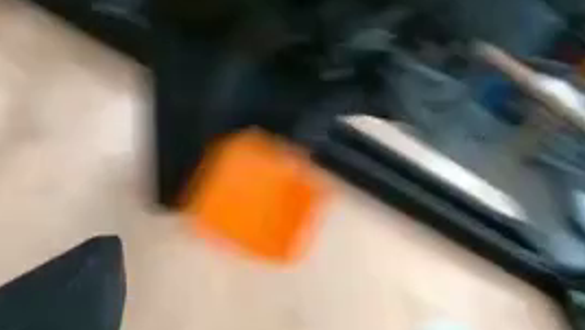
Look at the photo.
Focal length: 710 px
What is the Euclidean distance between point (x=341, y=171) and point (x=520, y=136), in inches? 150.0 inches
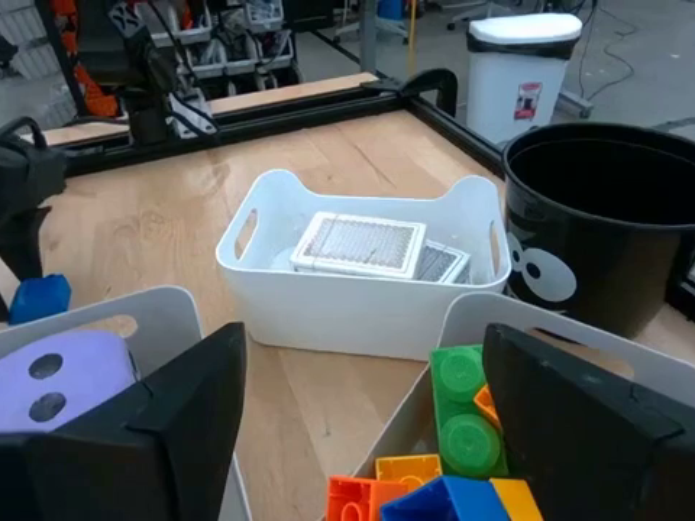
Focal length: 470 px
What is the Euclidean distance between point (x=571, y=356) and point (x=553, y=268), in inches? 9.6 inches
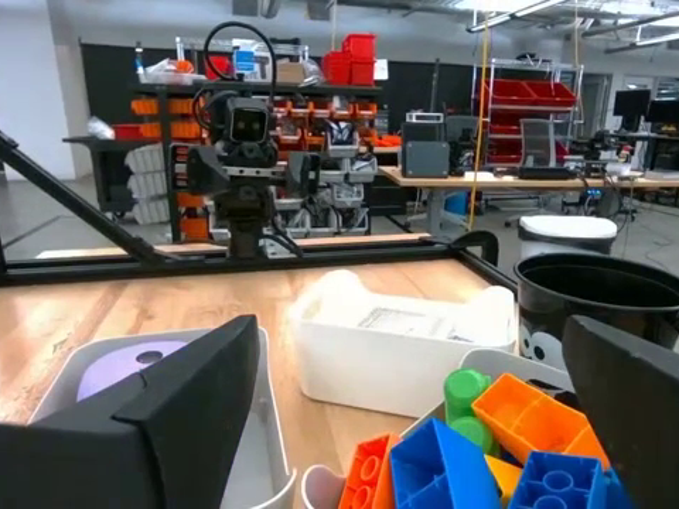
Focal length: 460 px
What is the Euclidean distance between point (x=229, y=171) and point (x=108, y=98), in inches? 171.5 inches
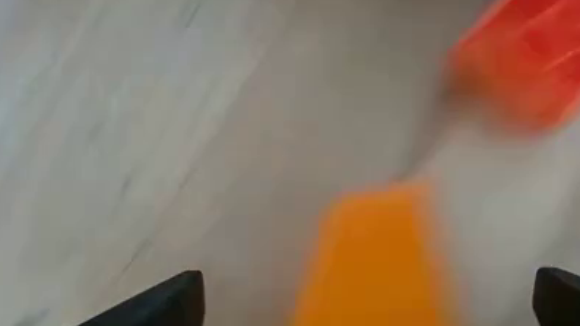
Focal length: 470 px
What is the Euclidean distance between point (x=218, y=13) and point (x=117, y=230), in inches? 2.6 inches
